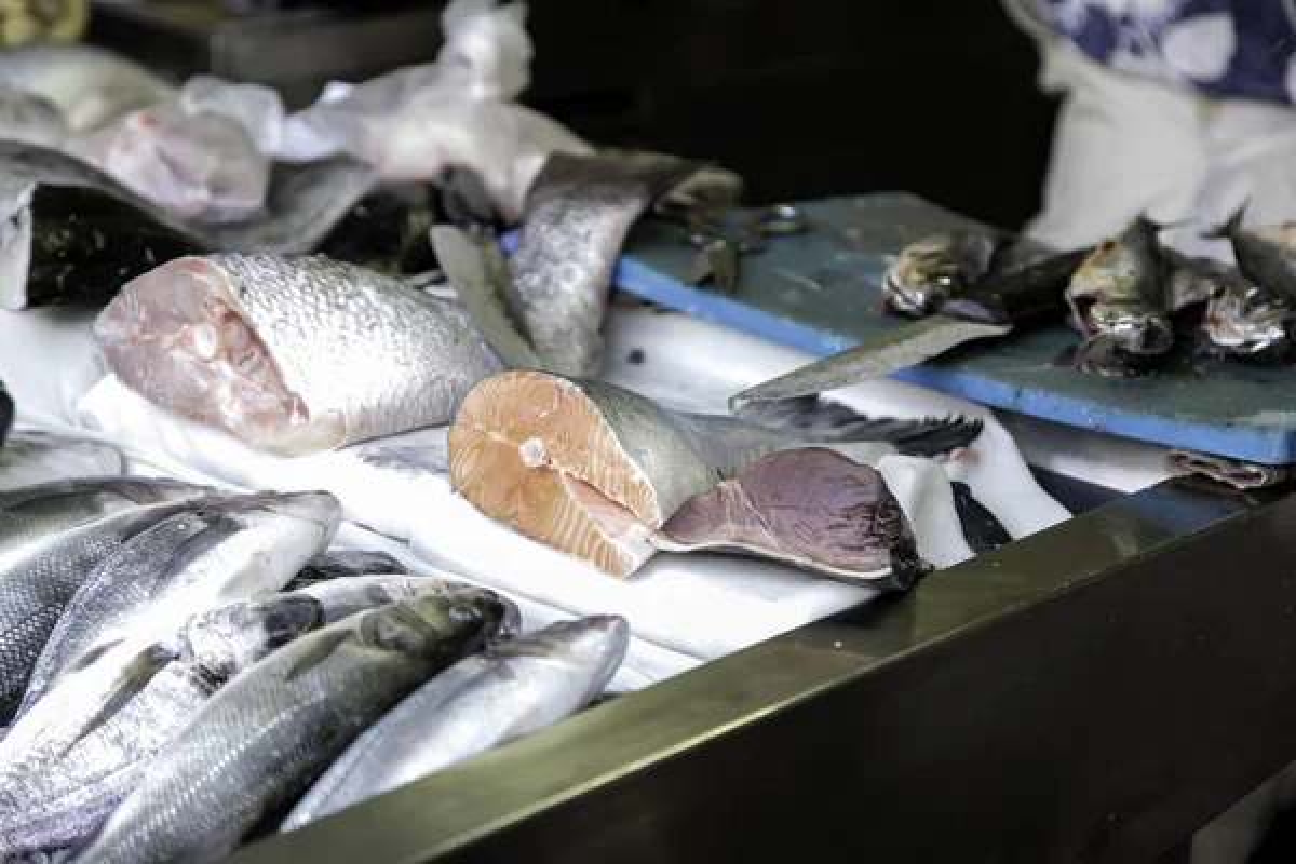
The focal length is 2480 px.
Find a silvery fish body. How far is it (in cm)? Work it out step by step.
Pixel: (290, 351)
Opposite edges: (96, 329), (497, 368)
Size in pixels = sqrt((497 - 96)**2 + (368 - 329)**2) = 403 px
True size ~ 25.9 cm
Depth = focal length * true size / size in pixels = 2480 * 25.9 / 403 = 159.4 cm
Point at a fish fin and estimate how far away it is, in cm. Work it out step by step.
Pixel: (862, 426)
Opposite edges: (735, 409), (975, 439)
Size in pixels = sqrt((975 - 735)**2 + (439 - 409)**2) = 242 px
True size ~ 15.8 cm
Depth = focal length * true size / size in pixels = 2480 * 15.8 / 242 = 161.9 cm
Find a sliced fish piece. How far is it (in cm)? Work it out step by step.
Pixel: (623, 459)
Opposite edges: (450, 467), (977, 433)
Size in pixels = sqrt((977 - 450)**2 + (467 - 433)**2) = 528 px
True size ~ 30.6 cm
Depth = focal length * true size / size in pixels = 2480 * 30.6 / 528 = 143.7 cm
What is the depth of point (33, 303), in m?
1.728
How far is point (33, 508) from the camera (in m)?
1.424
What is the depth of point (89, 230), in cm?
172.5
